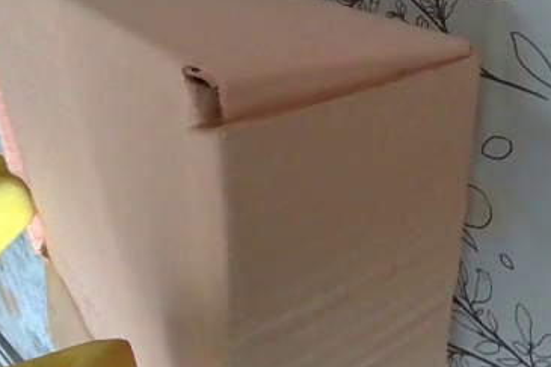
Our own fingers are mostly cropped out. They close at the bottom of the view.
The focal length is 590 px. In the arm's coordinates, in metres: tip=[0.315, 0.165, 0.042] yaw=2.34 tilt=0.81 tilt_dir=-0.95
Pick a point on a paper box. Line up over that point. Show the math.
Paper box: at (243, 154)
Spot straight below the gripper: (360, 364)
Offset right in the picture ≈ 0.006 m (measured parallel to the ground, though from here the point appears left of the landing spot)
Offset up in the picture ≈ 0.043 m
Picture right, in the arm's axes = (cos(yaw), sin(yaw)) = (cos(2.34), sin(2.34)) = (-0.696, 0.718)
Picture up, in the arm's axes = (-sin(yaw), cos(yaw)) = (-0.718, -0.696)
Move = offset right × picture right + offset up × picture up = 0.006 × (-0.696, 0.718) + 0.043 × (-0.718, -0.696) = (-0.035, -0.026) m
Target = tip + move = (0.315, 0.165) + (-0.035, -0.026) = (0.280, 0.139) m
Distance to move = √((-0.035)² + (-0.026)²) = 0.044 m
Already lined up (within 0.02 m)? 0.044 ≥ 0.02, so no
